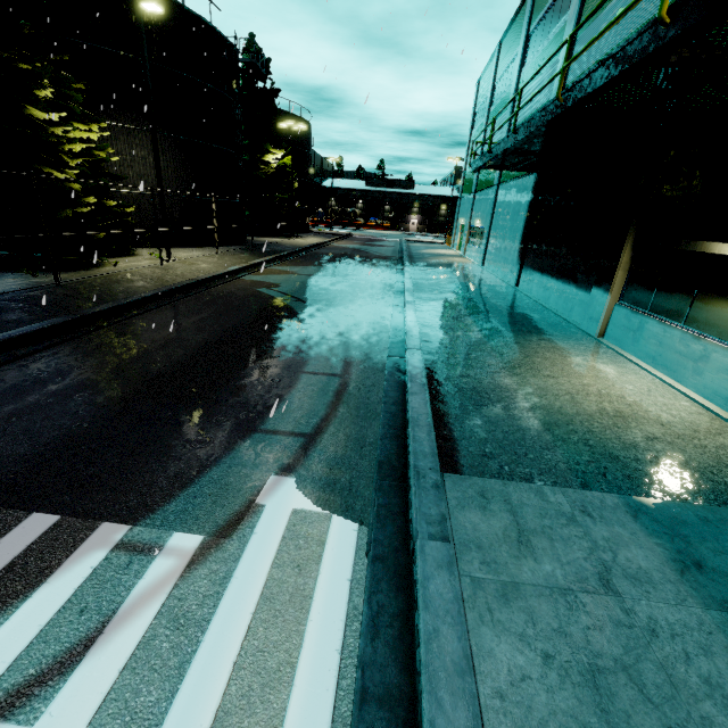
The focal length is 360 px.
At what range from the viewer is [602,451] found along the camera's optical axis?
5.23m

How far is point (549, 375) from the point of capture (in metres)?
7.47

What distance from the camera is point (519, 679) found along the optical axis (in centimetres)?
226

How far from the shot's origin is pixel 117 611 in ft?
8.88

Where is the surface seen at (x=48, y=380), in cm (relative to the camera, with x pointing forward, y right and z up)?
(590, -512, -27)

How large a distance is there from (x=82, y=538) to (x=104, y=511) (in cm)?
32

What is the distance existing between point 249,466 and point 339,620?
207 cm

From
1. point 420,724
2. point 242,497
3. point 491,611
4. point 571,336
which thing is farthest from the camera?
point 571,336

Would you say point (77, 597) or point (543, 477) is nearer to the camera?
point (77, 597)

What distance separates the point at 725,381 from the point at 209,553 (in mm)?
8422

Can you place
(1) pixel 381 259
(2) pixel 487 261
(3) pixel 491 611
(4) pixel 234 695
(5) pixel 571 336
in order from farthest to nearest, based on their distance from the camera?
(1) pixel 381 259
(2) pixel 487 261
(5) pixel 571 336
(3) pixel 491 611
(4) pixel 234 695

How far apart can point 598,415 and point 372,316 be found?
6649 millimetres

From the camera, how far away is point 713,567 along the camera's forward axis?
124 inches

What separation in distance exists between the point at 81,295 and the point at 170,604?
1160cm

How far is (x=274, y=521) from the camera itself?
3592mm

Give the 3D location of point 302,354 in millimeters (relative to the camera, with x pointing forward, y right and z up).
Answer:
(7797, -1328, 207)

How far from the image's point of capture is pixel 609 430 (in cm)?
567

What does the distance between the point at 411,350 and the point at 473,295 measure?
866 cm

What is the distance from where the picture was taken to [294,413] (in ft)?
18.1

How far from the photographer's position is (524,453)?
5.30 metres

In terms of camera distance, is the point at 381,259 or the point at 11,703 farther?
the point at 381,259

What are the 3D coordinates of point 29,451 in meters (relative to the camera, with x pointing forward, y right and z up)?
(4.29, -3.94, -1.02)

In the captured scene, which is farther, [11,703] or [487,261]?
[487,261]
